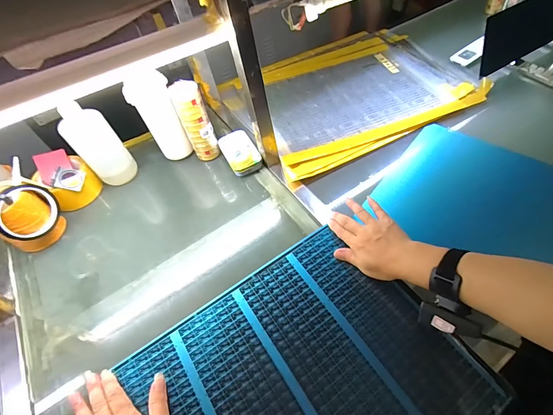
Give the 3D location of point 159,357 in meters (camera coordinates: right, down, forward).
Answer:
(-0.160, 0.208, 0.457)

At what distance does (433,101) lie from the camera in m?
0.678

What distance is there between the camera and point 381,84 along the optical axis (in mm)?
746

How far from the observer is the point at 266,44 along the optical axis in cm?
181.7

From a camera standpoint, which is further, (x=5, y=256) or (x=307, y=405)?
(x=5, y=256)

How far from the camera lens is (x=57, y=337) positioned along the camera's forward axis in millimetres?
508

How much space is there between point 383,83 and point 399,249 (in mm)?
500

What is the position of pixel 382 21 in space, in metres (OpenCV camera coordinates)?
(0.643, -1.117, 1.823)

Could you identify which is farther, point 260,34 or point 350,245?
point 260,34

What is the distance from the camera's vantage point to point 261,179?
634 mm

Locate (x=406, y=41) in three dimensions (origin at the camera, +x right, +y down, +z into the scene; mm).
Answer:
(375, -478, 863)

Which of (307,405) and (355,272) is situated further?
(355,272)

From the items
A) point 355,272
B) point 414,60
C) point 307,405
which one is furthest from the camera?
point 414,60

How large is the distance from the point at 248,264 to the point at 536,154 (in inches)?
38.26

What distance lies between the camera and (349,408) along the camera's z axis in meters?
0.380

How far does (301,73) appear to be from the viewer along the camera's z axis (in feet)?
2.722

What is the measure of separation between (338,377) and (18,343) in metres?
0.466

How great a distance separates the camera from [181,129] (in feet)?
2.143

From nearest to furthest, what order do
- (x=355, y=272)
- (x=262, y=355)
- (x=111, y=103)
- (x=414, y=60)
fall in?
(x=262, y=355)
(x=355, y=272)
(x=111, y=103)
(x=414, y=60)

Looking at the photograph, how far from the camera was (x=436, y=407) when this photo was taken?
0.363 metres

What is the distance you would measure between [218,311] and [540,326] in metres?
0.398

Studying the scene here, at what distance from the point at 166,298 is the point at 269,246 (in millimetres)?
180

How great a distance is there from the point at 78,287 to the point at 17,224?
13.8cm
